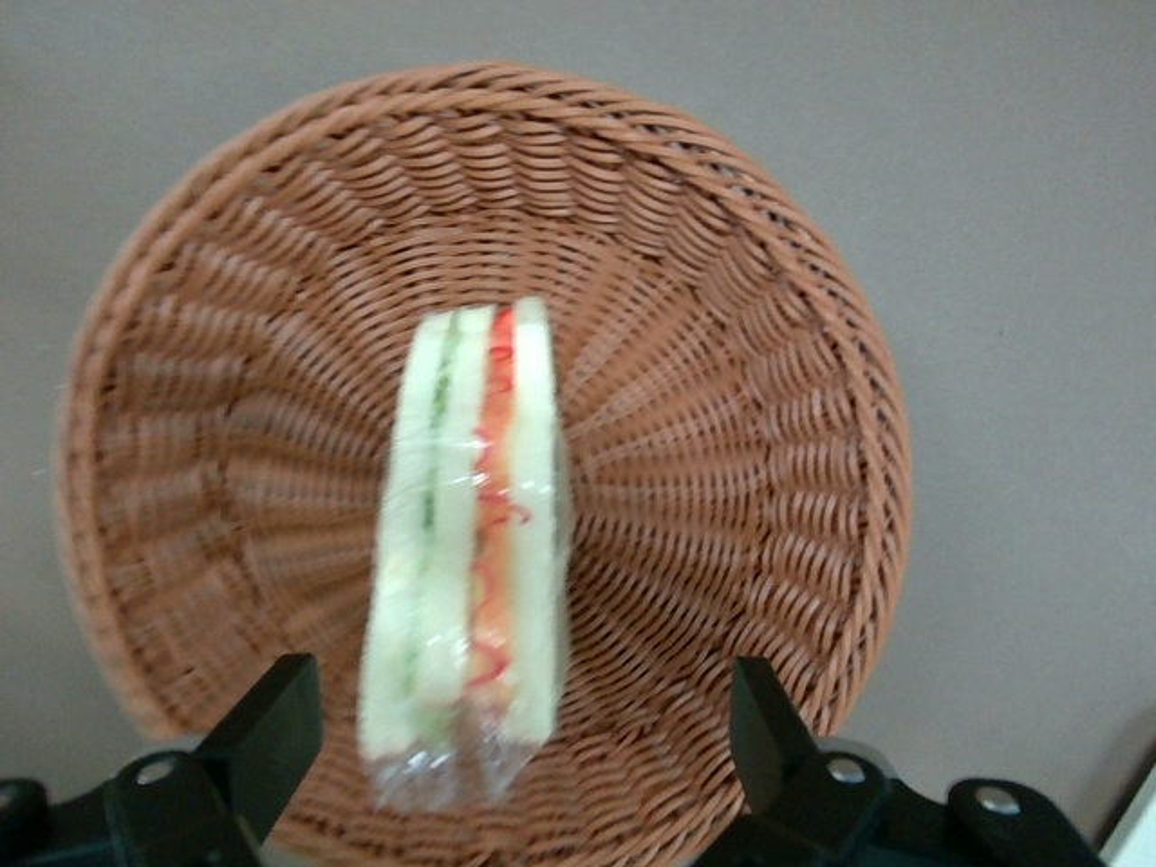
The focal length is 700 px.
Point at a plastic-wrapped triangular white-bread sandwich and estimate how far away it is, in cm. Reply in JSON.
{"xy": [466, 551], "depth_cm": 19.1}
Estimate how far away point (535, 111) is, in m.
0.22
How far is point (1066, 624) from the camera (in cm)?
30.2
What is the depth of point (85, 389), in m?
0.23
